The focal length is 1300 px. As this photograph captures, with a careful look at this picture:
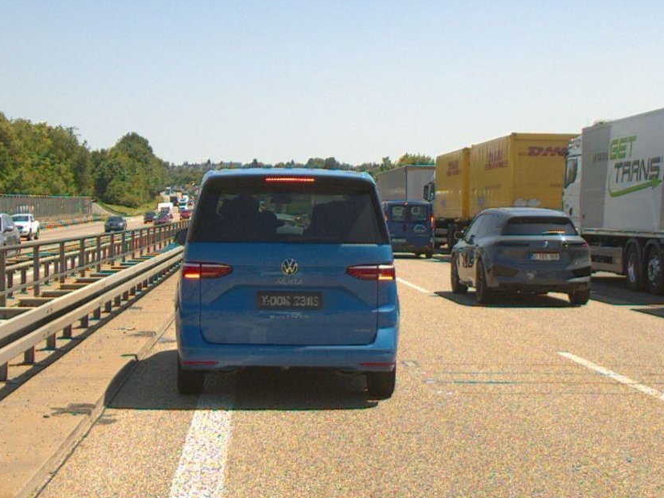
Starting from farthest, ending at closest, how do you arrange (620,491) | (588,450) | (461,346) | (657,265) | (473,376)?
(657,265) → (461,346) → (473,376) → (588,450) → (620,491)

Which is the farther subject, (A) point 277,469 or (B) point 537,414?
(B) point 537,414

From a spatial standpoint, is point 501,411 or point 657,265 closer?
point 501,411

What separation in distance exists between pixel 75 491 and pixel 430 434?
9.66ft

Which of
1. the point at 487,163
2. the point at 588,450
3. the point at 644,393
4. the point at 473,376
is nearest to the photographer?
the point at 588,450

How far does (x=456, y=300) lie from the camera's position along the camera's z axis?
953 inches

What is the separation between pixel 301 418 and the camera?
9.97 meters

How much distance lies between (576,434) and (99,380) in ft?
14.1

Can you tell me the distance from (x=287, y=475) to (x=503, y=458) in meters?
1.50

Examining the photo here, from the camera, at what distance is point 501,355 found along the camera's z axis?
14.7 meters

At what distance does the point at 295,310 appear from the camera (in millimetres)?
10333

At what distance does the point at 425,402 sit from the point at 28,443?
12.4ft

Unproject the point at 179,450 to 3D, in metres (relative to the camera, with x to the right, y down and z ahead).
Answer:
(-1.01, 1.26, 8.54)

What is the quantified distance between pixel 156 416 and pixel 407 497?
311 centimetres

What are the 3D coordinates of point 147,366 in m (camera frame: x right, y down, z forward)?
(-1.86, 1.13, 13.04)

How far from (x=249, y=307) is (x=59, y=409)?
1696 mm

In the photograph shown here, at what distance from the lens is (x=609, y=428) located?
31.9ft

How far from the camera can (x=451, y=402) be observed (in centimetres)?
1089

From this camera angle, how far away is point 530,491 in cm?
749

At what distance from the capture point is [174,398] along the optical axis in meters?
10.9

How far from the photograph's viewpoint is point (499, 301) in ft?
79.0

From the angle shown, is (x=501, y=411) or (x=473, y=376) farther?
(x=473, y=376)

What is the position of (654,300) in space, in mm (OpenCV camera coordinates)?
(6135, 915, 24919)
